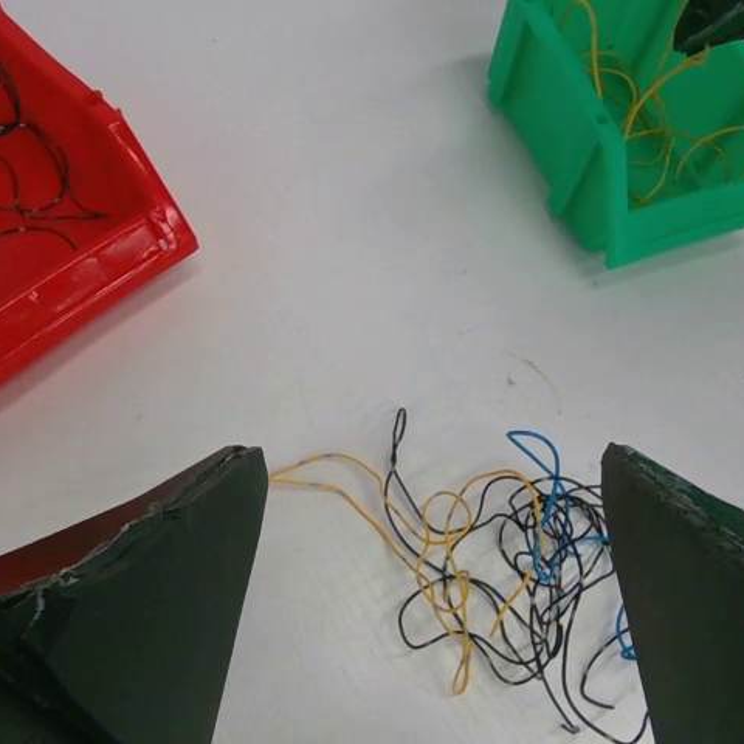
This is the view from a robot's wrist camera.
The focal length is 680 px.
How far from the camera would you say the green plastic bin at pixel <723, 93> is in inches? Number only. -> 16.0
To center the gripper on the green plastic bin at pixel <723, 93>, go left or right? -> right
